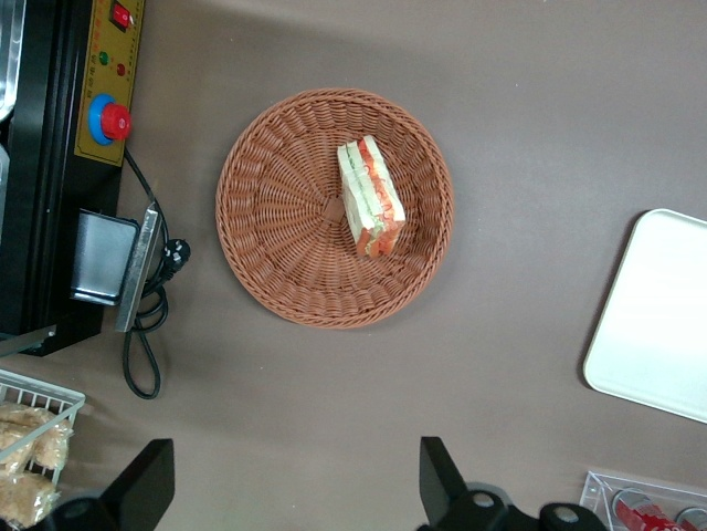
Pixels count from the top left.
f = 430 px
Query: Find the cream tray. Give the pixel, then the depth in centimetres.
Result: (657,321), 59 cm
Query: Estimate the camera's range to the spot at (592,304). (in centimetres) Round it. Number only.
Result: 59
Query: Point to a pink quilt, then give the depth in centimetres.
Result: No pink quilt in this image.
